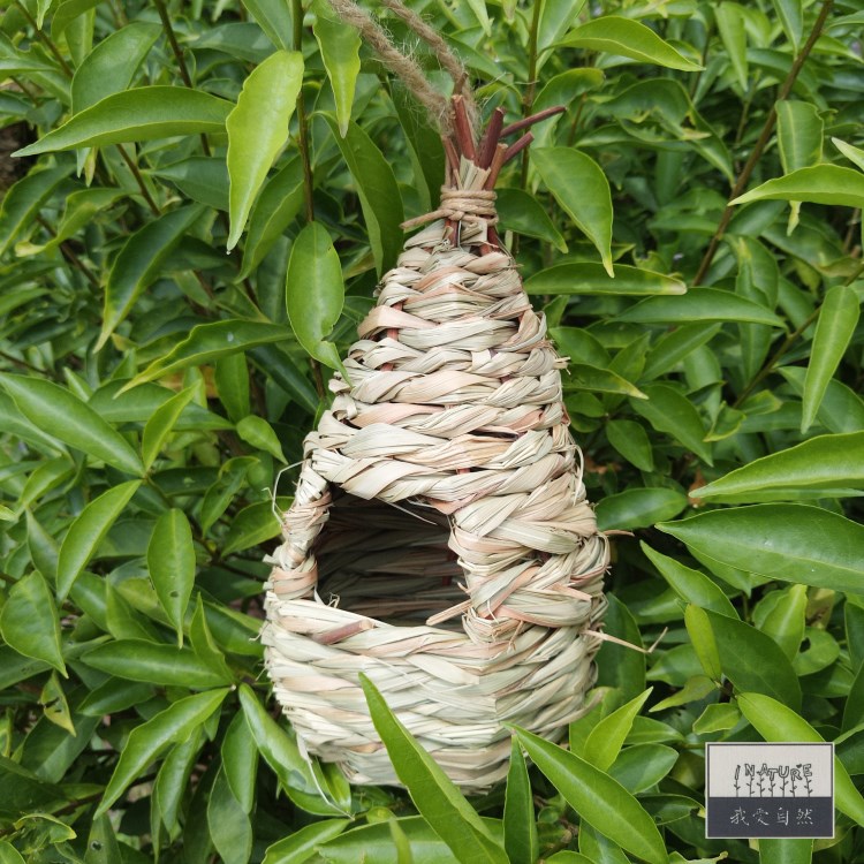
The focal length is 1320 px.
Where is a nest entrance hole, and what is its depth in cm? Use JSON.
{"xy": [388, 561], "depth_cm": 49.5}
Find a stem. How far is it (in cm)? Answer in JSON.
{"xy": [138, 179], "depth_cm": 48.4}
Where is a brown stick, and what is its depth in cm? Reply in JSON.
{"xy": [491, 138], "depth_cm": 40.1}
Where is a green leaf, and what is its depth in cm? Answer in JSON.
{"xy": [136, 120], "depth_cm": 39.0}
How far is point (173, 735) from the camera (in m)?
0.428
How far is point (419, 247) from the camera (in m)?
0.412
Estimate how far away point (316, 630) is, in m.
0.399
